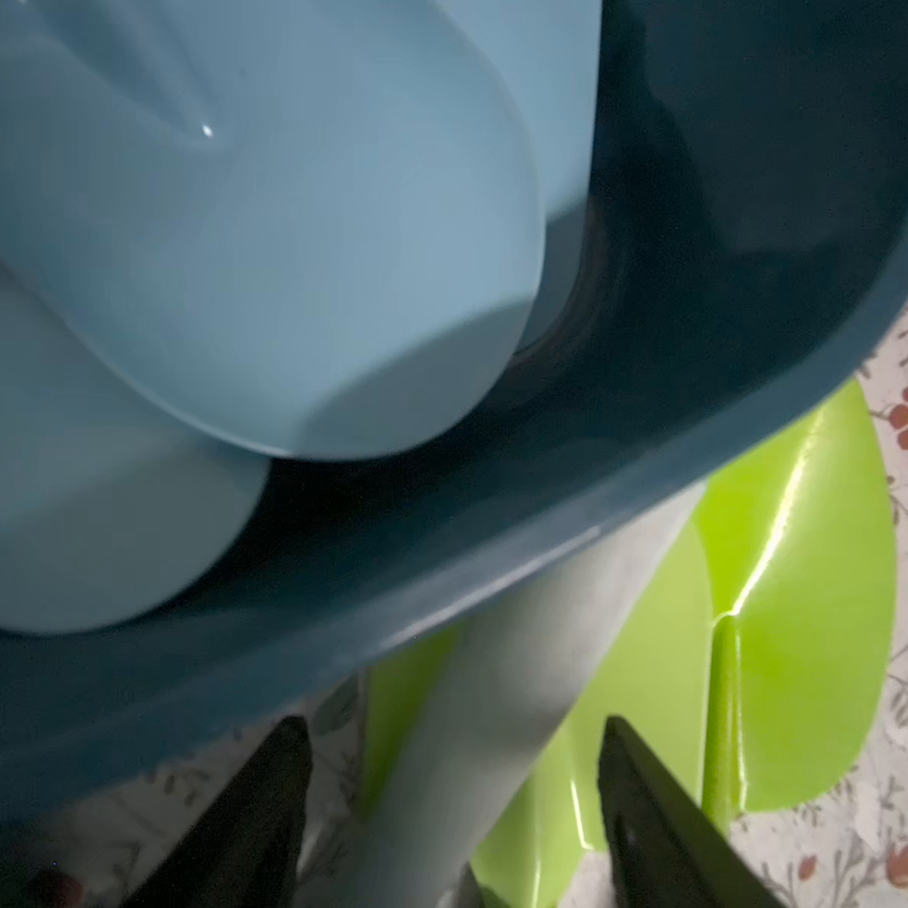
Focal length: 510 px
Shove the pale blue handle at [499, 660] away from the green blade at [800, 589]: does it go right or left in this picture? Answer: left
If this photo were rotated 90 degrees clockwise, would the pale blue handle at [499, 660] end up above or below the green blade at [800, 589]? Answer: above
